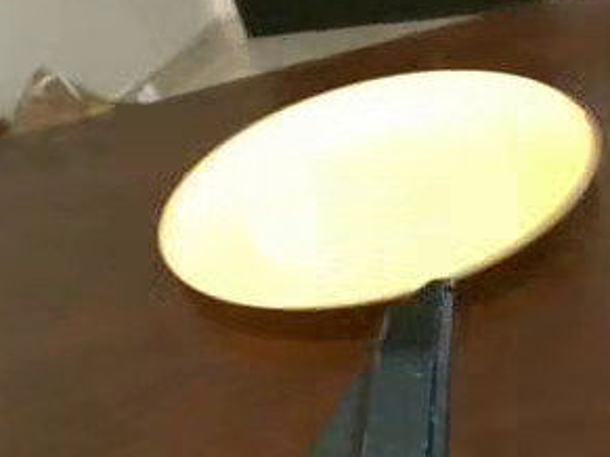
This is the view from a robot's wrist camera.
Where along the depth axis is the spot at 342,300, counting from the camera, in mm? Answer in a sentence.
Looking through the camera, the spot at 342,300 is about 340mm away.
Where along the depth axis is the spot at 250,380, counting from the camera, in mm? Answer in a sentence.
Looking through the camera, the spot at 250,380 is about 337mm away.
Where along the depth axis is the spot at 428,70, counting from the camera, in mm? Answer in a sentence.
Looking through the camera, the spot at 428,70 is about 555mm away.
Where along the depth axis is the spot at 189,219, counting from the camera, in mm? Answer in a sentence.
Looking through the camera, the spot at 189,219 is about 441mm away.
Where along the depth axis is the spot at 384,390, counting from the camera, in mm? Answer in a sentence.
Looking through the camera, the spot at 384,390 is about 81mm away.
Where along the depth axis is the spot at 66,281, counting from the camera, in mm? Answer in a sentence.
Looking through the camera, the spot at 66,281 is about 453mm away.
